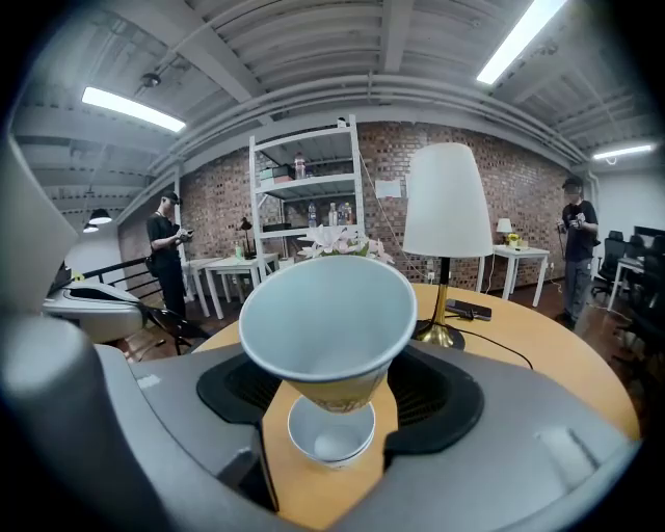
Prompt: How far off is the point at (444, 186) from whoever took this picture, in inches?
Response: 7.2 inches

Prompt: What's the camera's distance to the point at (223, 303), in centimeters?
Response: 215.5 centimeters

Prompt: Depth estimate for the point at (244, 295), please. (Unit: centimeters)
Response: 225.0 centimeters

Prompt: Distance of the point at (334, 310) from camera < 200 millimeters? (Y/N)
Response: Y

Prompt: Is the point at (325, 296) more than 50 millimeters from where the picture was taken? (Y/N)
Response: Y

